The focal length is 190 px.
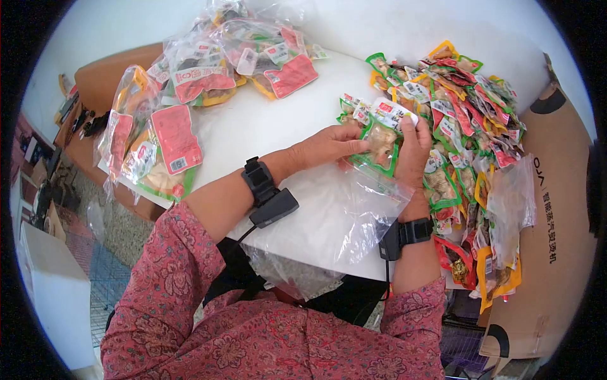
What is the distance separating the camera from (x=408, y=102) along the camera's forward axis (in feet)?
1.196

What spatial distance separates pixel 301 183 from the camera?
1.068 ft

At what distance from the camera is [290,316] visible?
293 millimetres

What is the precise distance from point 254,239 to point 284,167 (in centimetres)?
11.7

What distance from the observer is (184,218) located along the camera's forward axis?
8.54 inches

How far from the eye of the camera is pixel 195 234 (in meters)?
0.221

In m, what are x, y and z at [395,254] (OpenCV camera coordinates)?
(0.140, 0.101, 0.271)

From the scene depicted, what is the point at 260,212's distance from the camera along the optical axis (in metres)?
0.270

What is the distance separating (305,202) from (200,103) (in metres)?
0.295

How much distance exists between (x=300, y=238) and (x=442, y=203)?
266 millimetres

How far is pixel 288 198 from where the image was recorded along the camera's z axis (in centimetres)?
28.1

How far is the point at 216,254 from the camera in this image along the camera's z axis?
0.248m

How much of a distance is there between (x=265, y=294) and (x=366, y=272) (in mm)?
282

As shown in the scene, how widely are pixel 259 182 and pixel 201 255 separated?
0.130 metres

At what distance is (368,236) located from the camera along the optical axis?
295mm

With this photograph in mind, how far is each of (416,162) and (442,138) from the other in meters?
0.174

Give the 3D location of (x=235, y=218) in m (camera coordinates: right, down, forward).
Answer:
(-0.099, 0.040, 0.256)

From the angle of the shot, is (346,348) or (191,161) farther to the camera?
(191,161)

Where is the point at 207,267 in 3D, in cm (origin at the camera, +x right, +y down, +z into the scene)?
(-13.8, 10.7, 23.0)
